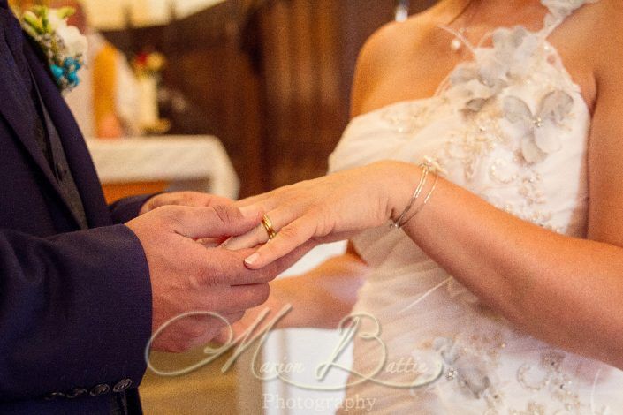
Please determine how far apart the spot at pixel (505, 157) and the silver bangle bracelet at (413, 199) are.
12.1 centimeters.
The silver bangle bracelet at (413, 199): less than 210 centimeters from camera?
Yes.
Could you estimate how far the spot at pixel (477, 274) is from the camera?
89.9 centimeters.
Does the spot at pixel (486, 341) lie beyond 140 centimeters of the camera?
No.
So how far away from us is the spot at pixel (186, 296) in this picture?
79.3 centimeters.
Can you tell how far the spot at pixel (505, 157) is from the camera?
97.0 centimeters.
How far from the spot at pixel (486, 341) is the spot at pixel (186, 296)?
31.0 centimeters.
